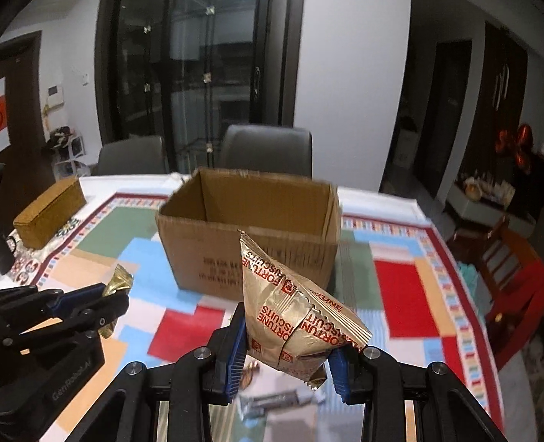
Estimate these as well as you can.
Please report the distance between the lens and the spot at (269,230). A rough figure will do.
Answer:
427 mm
Please report the distance between the lens and the spot at (96,336). A rough figure will do.
Answer:
84 mm
Please report the distance between the lens and the spot at (430,192). A rough figure will do.
Answer:
2456 mm
Please report the distance between the lens and the spot at (269,197). A rough figure will do.
Answer:
390 mm
Please report the distance between the lens and the spot at (440,210). A rough figure will do.
Answer:
2140 mm
Please report the distance between the lens and the spot at (295,67). A rough figure will do.
Answer:
1098 mm
